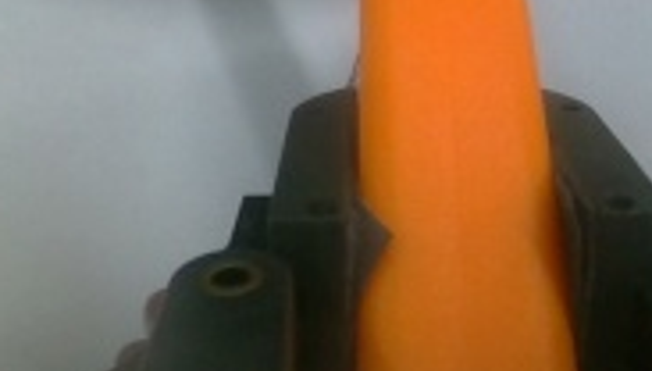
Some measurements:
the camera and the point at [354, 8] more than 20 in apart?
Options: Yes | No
No
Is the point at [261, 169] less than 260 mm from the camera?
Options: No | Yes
Yes
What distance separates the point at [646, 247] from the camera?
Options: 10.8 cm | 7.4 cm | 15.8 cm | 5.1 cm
7.4 cm
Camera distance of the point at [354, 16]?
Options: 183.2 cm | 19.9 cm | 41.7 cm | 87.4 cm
19.9 cm
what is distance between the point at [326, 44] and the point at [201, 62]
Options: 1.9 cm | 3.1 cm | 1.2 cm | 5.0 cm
3.1 cm
